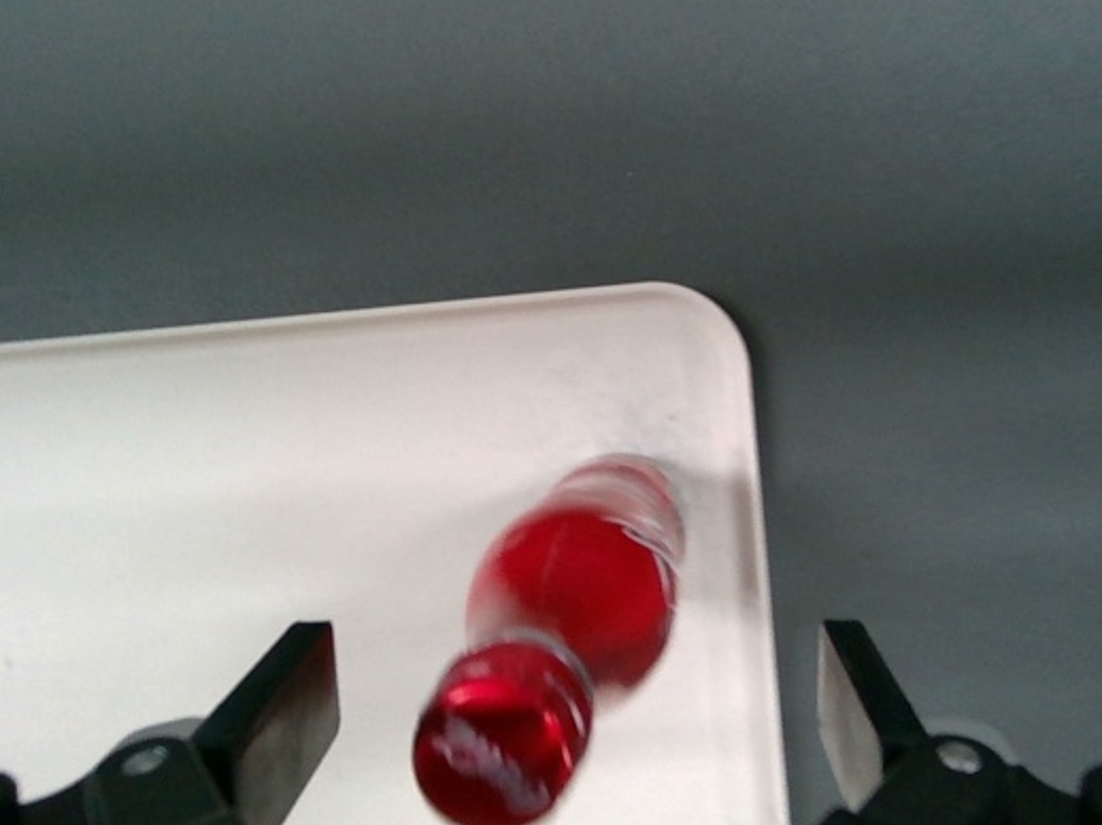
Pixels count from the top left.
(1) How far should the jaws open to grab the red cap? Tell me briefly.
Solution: Side to side, the width of the red cap is about 2.7 centimetres.
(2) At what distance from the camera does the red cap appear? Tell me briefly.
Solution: Relative to the camera, the red cap sits at a depth of 13.7 centimetres.
